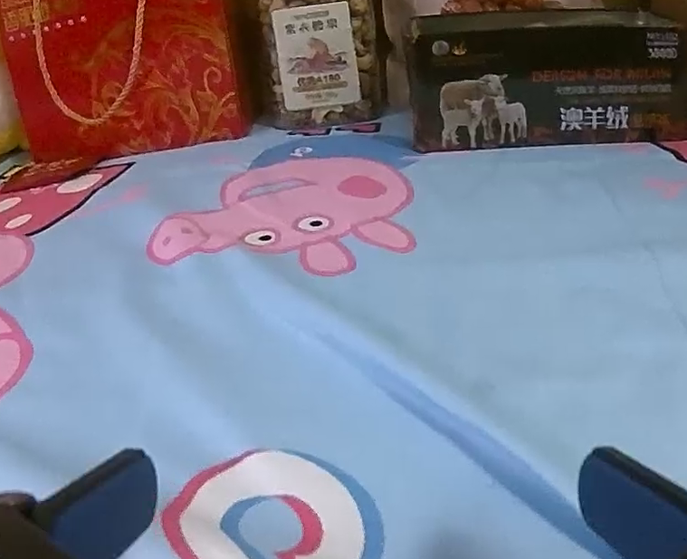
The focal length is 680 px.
the point at (83, 24) camera distance: 50.7 cm
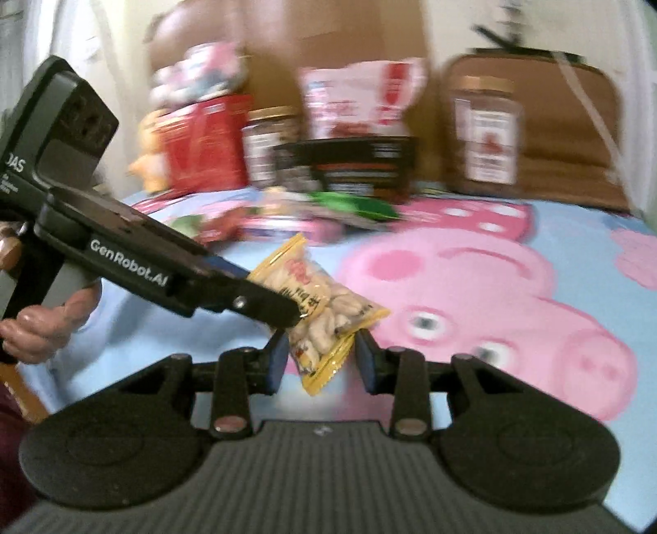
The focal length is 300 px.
the point at (335, 378) camera distance: 13.2 cm
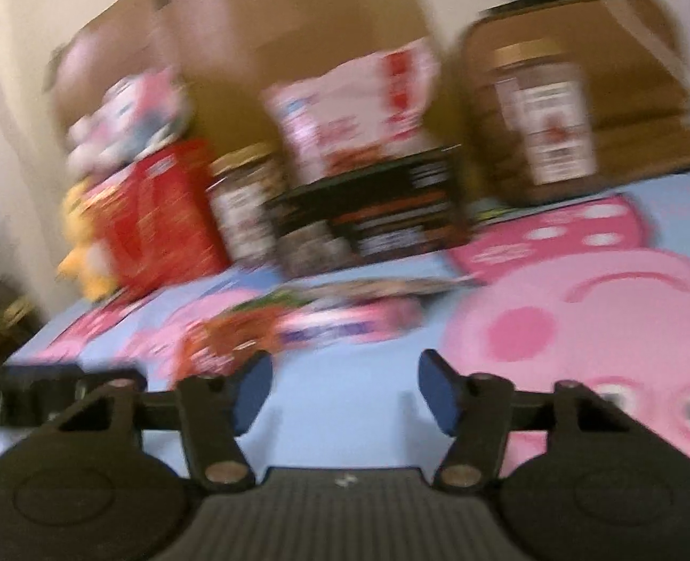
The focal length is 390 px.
the point at (661, 157) camera distance: 36.2 cm
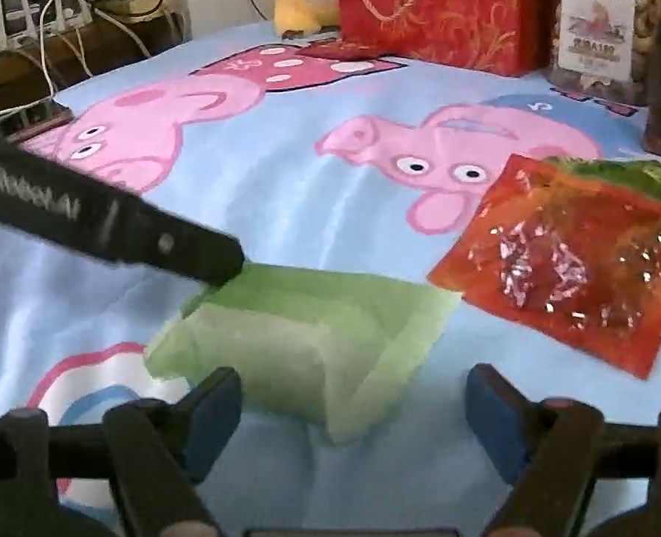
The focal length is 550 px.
the point at (518, 188) camera distance: 20.9 cm
